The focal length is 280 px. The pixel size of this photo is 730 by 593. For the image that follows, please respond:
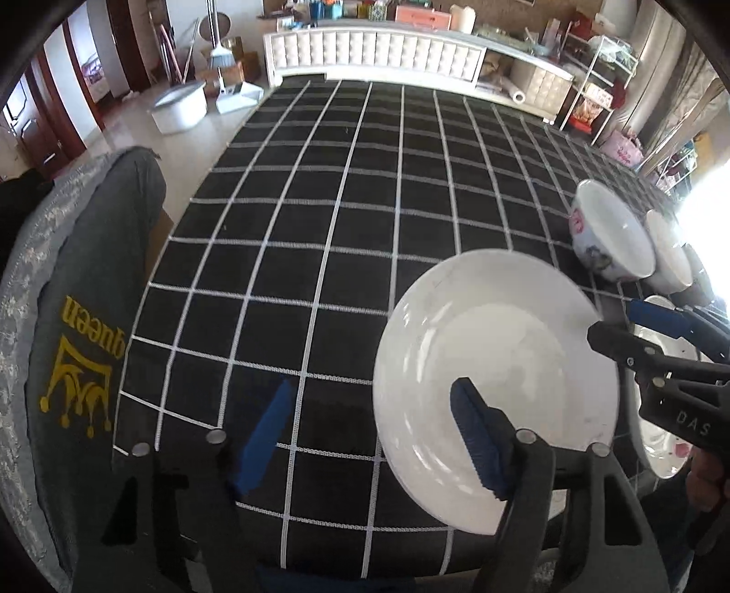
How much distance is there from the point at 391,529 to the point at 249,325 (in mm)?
163

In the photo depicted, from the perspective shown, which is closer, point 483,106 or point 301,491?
point 301,491

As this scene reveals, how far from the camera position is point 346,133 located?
275 millimetres

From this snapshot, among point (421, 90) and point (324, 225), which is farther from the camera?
point (421, 90)

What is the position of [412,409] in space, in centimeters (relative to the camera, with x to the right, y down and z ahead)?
(2.4, 5.7, 14.4)

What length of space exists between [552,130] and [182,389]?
24.75 inches

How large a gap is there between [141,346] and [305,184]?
201mm

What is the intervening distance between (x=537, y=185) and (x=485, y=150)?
0.251ft

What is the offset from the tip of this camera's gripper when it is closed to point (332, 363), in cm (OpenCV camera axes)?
(-2.2, 0.2, 4.2)

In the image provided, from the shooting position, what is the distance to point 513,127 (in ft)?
1.073

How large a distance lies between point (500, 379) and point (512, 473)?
0.112 m

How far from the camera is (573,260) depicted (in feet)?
0.732

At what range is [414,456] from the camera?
0.420ft

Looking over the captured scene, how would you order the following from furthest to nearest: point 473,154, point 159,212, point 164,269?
1. point 159,212
2. point 473,154
3. point 164,269

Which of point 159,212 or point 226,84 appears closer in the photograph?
point 159,212

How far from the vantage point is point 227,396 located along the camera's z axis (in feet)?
0.517

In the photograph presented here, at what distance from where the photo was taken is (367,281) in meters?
0.198

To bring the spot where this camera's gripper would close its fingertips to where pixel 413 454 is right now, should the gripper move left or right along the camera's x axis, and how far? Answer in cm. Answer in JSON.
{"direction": "right", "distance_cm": 2.3}

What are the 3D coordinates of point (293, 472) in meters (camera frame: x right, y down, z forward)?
(-0.045, 0.100, 0.142)

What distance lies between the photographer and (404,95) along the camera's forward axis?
334 millimetres

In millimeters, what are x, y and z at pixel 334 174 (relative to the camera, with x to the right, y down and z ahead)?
(-32, -123, 243)

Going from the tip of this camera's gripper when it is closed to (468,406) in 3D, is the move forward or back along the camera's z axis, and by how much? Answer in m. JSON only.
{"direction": "back", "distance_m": 0.037}

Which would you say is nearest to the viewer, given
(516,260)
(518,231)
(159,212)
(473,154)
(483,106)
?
(516,260)

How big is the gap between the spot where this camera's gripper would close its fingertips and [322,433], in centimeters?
5.5

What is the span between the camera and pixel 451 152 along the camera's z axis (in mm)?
273

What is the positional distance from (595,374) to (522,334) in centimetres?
7.2

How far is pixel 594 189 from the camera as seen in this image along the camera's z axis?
202 millimetres
